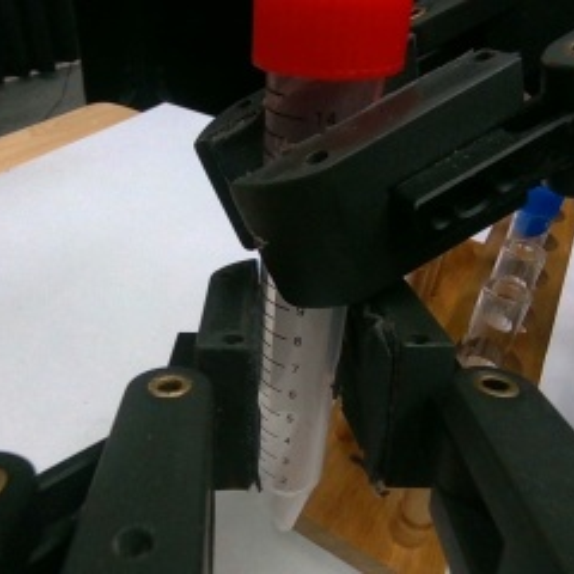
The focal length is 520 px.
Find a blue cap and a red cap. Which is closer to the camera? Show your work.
Blue cap: at (534, 221), depth ≈ 19.7 cm
Red cap: at (321, 39), depth ≈ 6.9 cm
Depths: 6.9 < 19.7
Closer to the camera: red cap
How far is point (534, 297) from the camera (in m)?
0.20
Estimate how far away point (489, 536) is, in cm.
6.6
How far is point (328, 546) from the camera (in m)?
0.20
